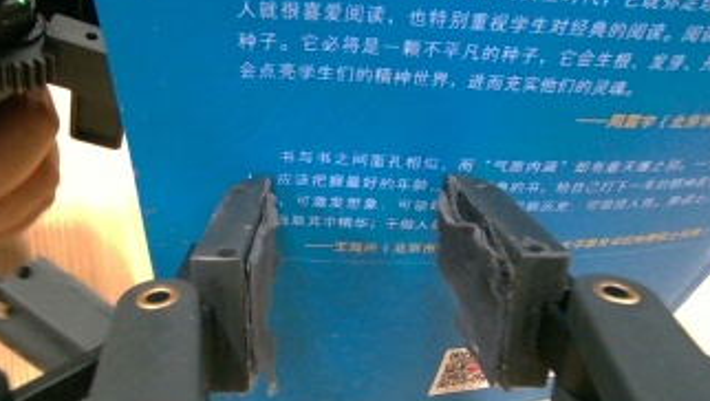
depth of the surface at (x=272, y=230): 8.8 centimeters
depth of the surface at (x=567, y=179): 12.5 centimeters
depth of the surface at (x=700, y=274): 15.3 centimeters
depth of the surface at (x=369, y=212): 12.6 centimeters
depth of the surface at (x=9, y=362): 18.0 centimeters
